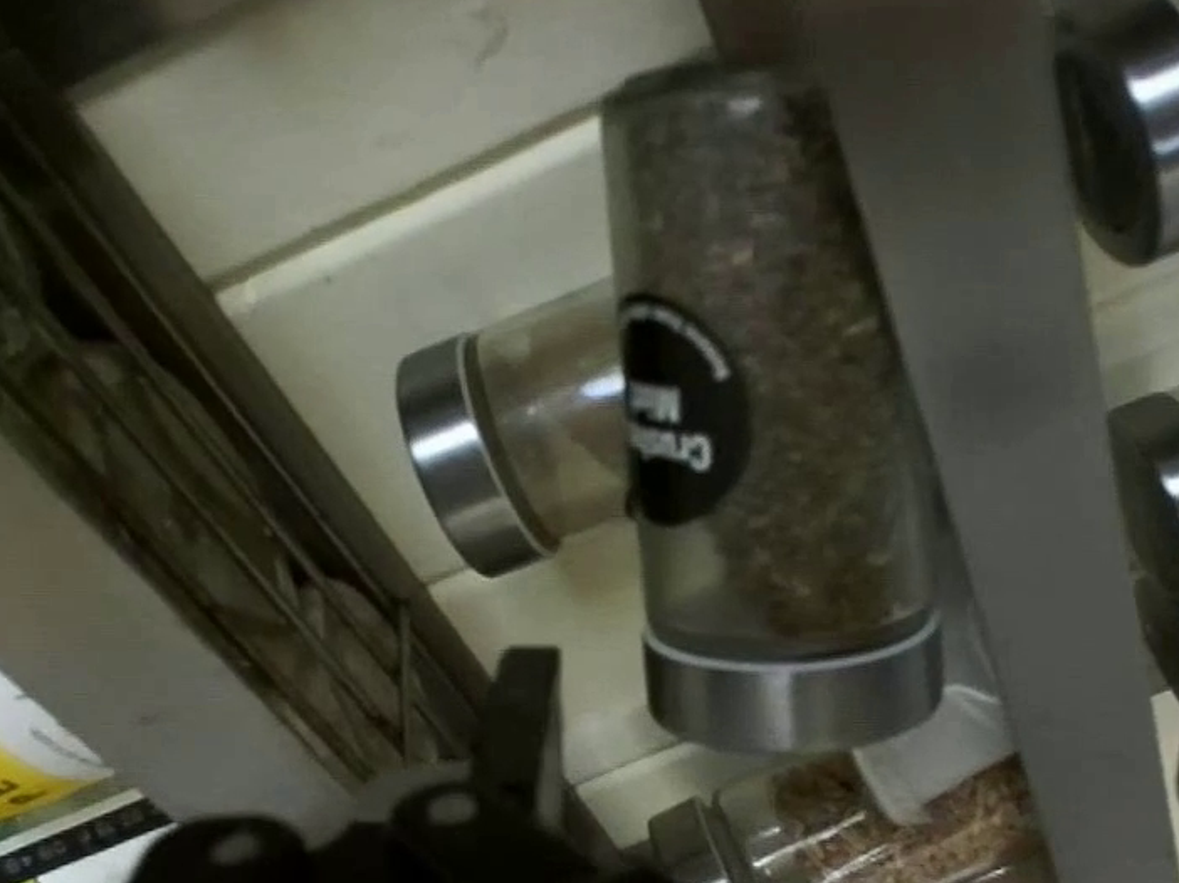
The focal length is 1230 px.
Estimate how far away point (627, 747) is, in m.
0.322
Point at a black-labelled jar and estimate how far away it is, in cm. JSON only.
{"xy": [770, 412], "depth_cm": 15.7}
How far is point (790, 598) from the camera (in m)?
0.164
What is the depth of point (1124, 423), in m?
0.259
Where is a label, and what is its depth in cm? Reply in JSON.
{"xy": [687, 412], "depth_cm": 16.0}
